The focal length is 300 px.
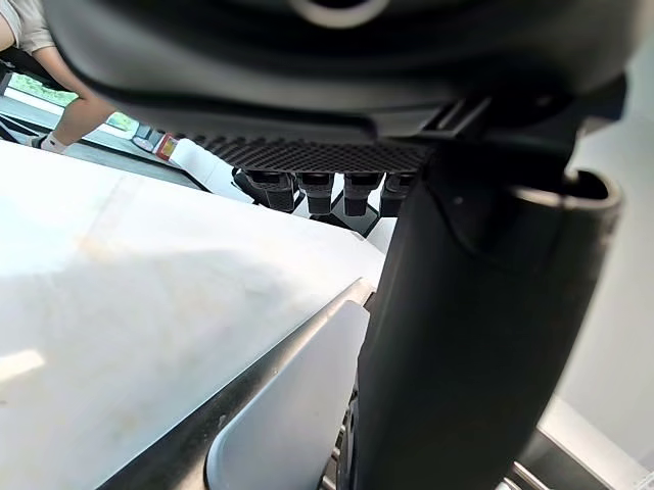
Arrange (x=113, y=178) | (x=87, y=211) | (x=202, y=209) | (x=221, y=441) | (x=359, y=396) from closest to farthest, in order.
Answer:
(x=359, y=396) < (x=221, y=441) < (x=87, y=211) < (x=113, y=178) < (x=202, y=209)

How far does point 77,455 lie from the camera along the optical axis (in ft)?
0.229

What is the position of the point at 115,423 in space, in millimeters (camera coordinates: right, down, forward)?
(-60, 44, 82)

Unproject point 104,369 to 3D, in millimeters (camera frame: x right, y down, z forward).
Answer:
(-71, 33, 91)

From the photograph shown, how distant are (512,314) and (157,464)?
0.308 ft

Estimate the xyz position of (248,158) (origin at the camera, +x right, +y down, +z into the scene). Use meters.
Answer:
(-0.022, -0.024, 0.074)

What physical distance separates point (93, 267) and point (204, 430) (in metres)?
0.079

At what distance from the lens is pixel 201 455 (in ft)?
0.293

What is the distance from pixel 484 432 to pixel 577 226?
3.7cm

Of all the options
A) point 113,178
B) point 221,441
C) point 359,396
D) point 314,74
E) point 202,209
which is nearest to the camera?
point 314,74

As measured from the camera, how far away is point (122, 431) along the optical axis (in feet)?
0.266

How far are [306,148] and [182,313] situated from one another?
4.11 inches

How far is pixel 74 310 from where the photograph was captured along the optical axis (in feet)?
0.328

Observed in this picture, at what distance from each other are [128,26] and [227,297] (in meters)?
0.145

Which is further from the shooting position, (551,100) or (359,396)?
(359,396)

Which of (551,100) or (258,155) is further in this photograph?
(258,155)

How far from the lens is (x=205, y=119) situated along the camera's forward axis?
0.052 meters

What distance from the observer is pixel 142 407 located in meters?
0.090

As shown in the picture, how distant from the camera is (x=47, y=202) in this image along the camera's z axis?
0.436ft

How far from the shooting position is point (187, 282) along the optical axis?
156mm

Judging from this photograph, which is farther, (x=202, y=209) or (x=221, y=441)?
(x=202, y=209)

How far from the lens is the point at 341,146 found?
0.062 m
